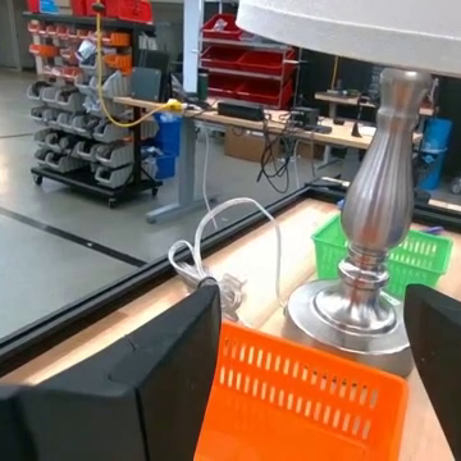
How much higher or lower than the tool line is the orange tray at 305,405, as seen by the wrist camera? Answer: Down 0.16 metres
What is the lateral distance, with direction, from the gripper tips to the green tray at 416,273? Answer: Right 0.14 metres
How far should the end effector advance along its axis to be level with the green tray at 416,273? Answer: 0.30 metres
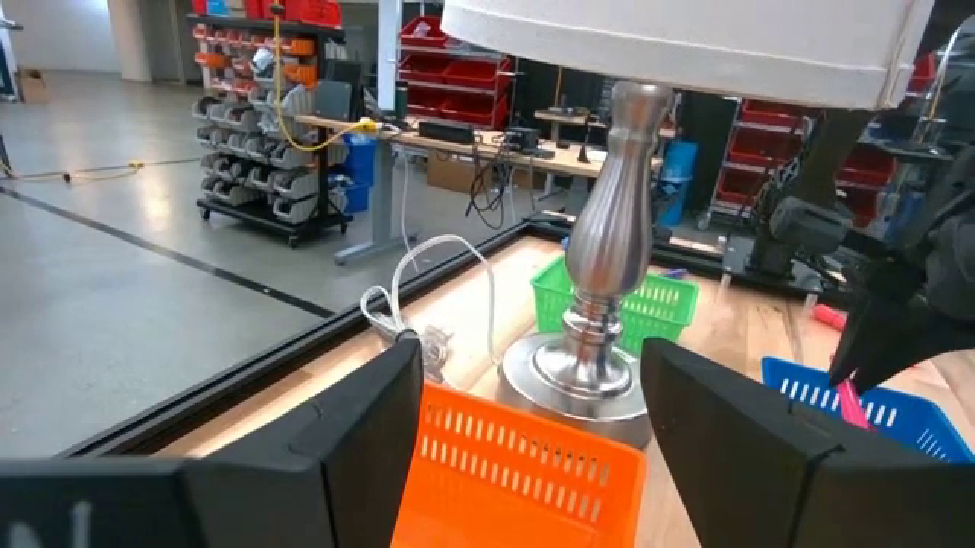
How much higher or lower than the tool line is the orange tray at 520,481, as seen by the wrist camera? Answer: Down 0.16 metres
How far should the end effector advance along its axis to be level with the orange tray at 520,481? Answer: 0.14 metres
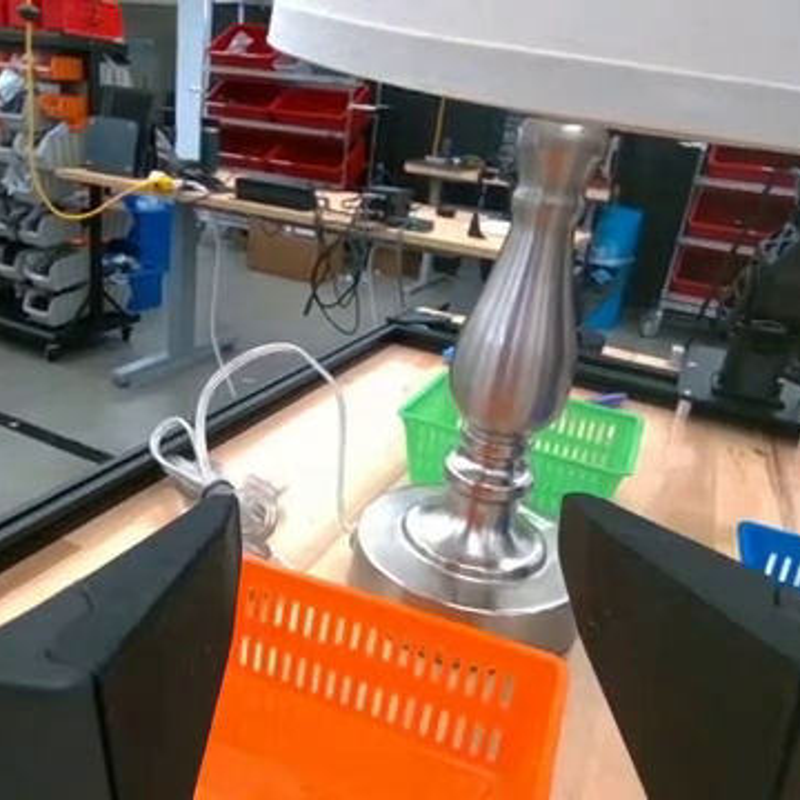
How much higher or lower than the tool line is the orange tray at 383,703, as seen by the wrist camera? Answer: Down 0.16 metres
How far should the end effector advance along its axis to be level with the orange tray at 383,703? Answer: 0.14 metres
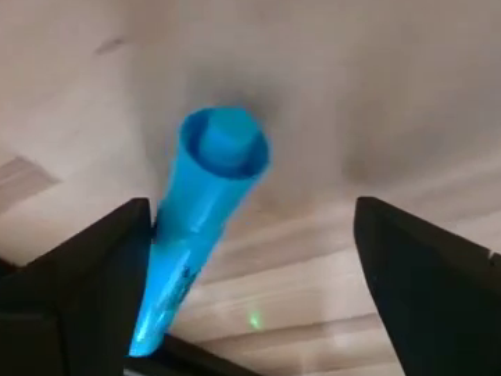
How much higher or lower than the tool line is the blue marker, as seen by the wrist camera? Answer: Up 0.02 metres
